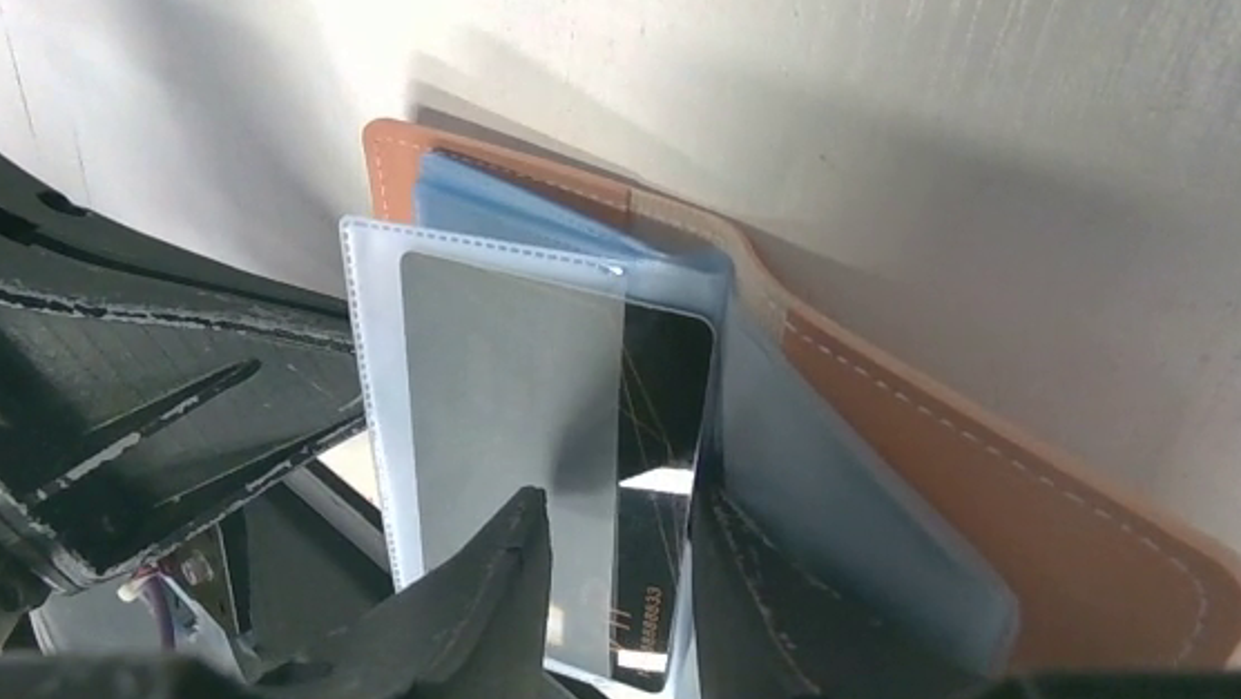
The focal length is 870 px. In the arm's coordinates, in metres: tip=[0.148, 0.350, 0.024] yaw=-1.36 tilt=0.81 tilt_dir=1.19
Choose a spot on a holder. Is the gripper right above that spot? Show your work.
Holder: pixel (1027, 523)
Where the gripper would land: (637, 494)
Offset right in the picture ≈ 0.061 m
Offset up in the picture ≈ 0.016 m (measured parallel to the ground, though from here the point appears below the landing spot)
Picture right, in the arm's axes = (cos(yaw), sin(yaw)) = (cos(-1.36), sin(-1.36)) = (0.209, -0.978)
Picture up, in the arm's axes = (-sin(yaw), cos(yaw)) = (0.978, 0.209)
Move = offset right × picture right + offset up × picture up = 0.061 × (0.209, -0.978) + 0.016 × (0.978, 0.209) = (0.028, -0.056) m
Goal = tip + move = (0.148, 0.350) + (0.028, -0.056) = (0.176, 0.294) m
Distance to move = √(0.028² + (-0.056)²) = 0.063 m
Lined up (within 0.02 m)? 0.063 ≥ 0.02, so no
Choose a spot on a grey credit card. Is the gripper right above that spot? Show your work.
Grey credit card: pixel (496, 389)
Where the gripper would land: (637, 494)
Offset right in the picture ≈ -0.025 m
Offset up in the picture ≈ 0.016 m
Picture right, in the arm's axes = (cos(yaw), sin(yaw)) = (cos(-1.36), sin(-1.36)) = (0.209, -0.978)
Picture up, in the arm's axes = (-sin(yaw), cos(yaw)) = (0.978, 0.209)
Move = offset right × picture right + offset up × picture up = -0.025 × (0.209, -0.978) + 0.016 × (0.978, 0.209) = (0.010, 0.028) m
Goal = tip + move = (0.148, 0.350) + (0.010, 0.028) = (0.158, 0.378) m
Distance to move = √(0.010² + 0.028²) = 0.030 m
Lined up (within 0.02 m)? 0.030 ≥ 0.02, so no
